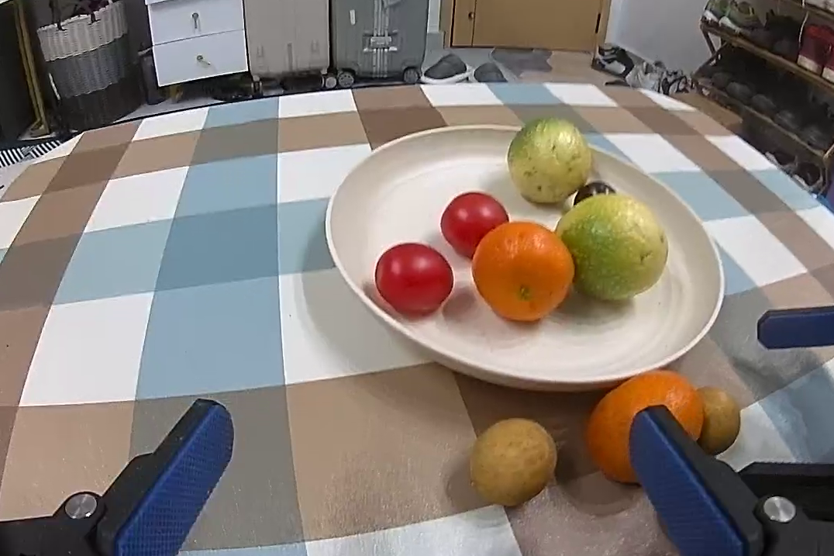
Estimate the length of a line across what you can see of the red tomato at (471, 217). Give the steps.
Physical size: about 3.5 cm
Edges: (448, 242), (492, 197)
Apparent size = sqrt((492 - 448)^2 + (242 - 197)^2) = 63 px
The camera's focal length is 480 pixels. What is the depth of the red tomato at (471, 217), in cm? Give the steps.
Distance from the camera = focal length * physical size / apparent size = 480 * 3.5 / 63 = 26.7 cm
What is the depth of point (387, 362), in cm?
22.2
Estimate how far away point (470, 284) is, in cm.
26.1
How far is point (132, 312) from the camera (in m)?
0.229
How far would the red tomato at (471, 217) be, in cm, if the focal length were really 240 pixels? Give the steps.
Distance from the camera = focal length * physical size / apparent size = 240 * 3.5 / 63 = 13.3 cm
